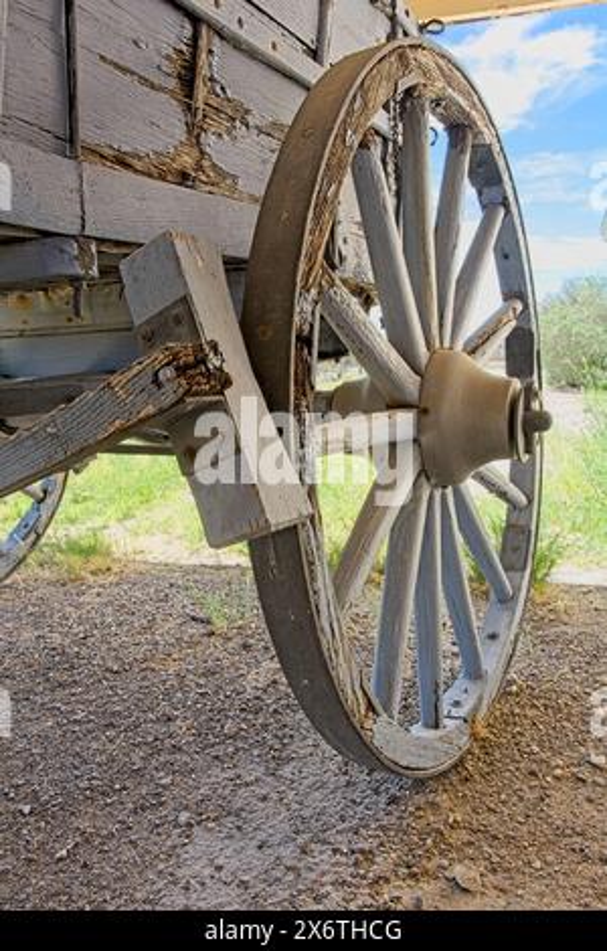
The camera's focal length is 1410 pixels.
- Is the weathered wood plank at pixel (215,318) small enough across to fit a 0.34 m opening? Reply YES or NO.
- YES
- In this image, is the wooden spoke at pixel (419,217) narrower than 0.08 m? Reply YES or NO.
- YES
- Quick check: width of the metal hub cap?
- 0.23 m
